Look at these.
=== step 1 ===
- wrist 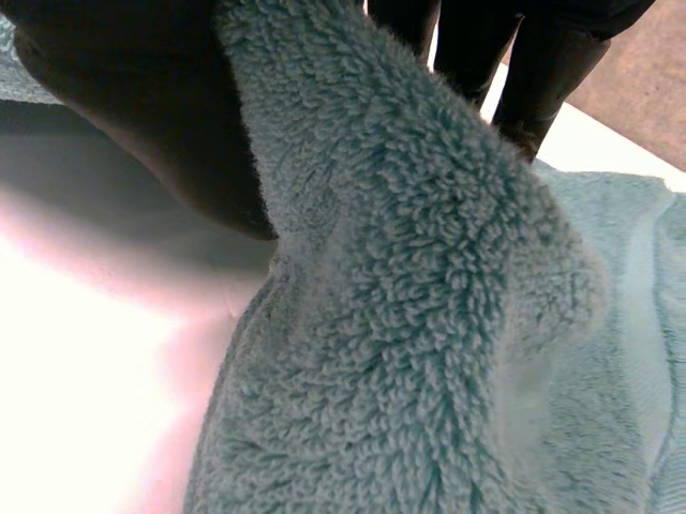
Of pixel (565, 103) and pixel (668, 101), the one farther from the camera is pixel (565, 103).
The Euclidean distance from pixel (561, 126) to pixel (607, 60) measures 11.5 cm.
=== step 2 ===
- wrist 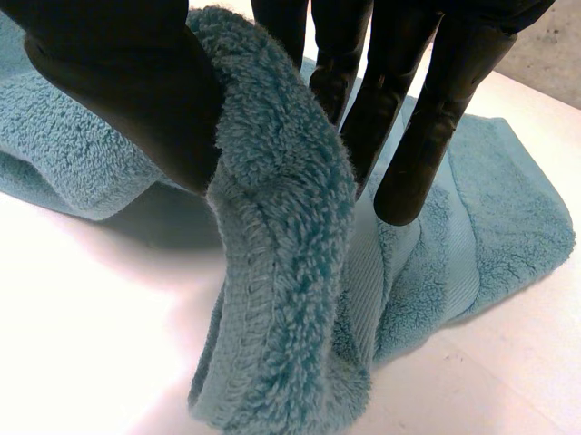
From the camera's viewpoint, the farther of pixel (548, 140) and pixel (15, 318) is pixel (548, 140).
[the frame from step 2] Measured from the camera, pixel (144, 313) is 22.1 cm away.
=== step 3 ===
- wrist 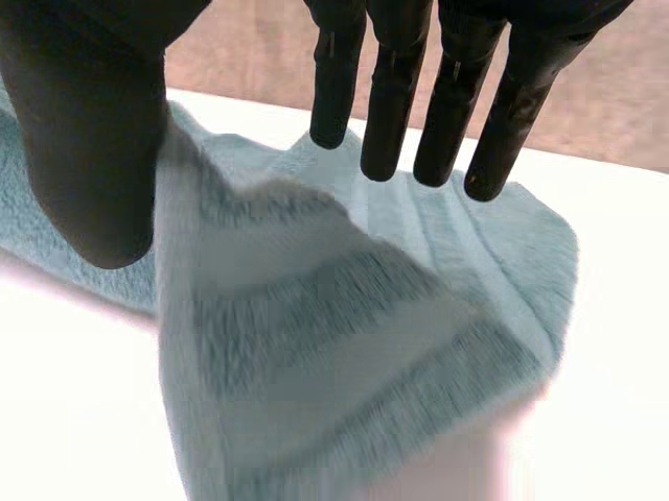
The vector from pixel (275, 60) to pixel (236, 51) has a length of 6.6 cm.
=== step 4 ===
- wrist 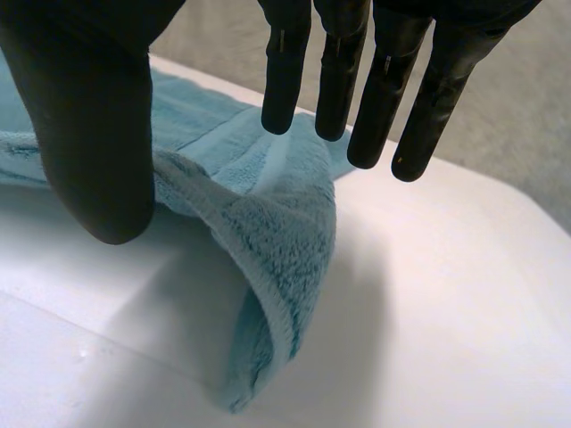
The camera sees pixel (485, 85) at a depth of 52.9 cm.
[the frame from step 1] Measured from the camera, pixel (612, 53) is 55.8 cm away.
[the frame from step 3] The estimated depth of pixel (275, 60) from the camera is 63.9 cm.
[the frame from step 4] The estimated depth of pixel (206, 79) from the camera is 60.6 cm.
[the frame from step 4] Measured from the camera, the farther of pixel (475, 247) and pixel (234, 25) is pixel (234, 25).
